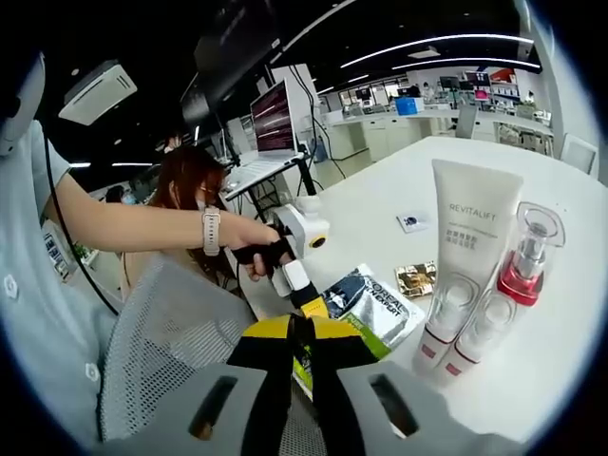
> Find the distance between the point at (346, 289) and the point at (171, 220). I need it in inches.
10.2 inches
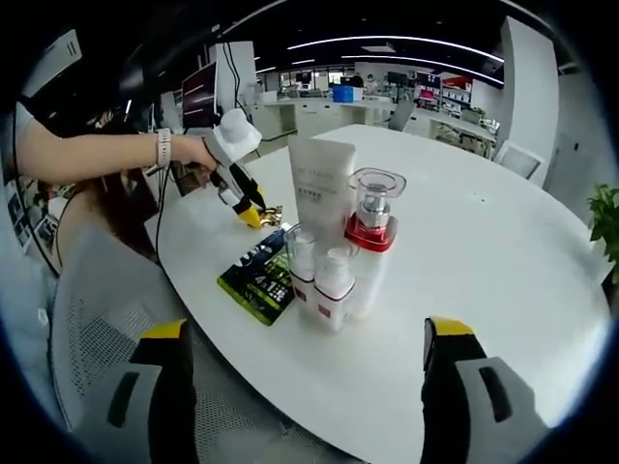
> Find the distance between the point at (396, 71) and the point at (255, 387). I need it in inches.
228.7 inches
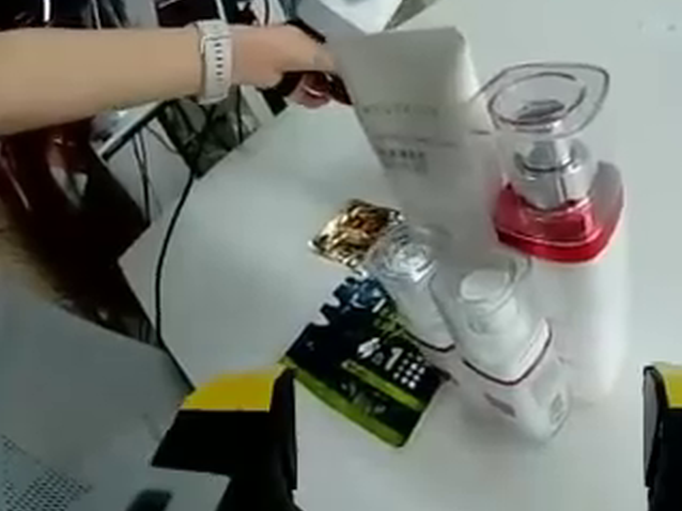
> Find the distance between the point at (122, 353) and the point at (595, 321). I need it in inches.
13.6 inches
